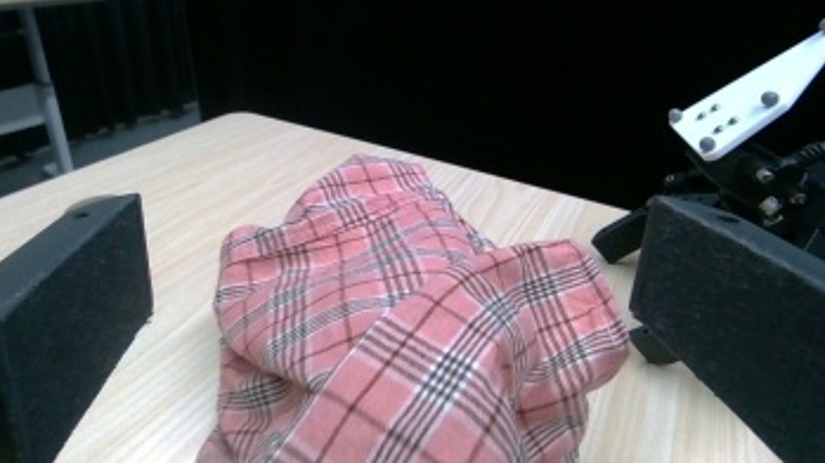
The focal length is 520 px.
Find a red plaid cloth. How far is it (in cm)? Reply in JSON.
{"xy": [424, 343], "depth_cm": 15.3}
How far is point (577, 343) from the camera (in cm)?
20.1
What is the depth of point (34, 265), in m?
0.069
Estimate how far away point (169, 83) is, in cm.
266.2
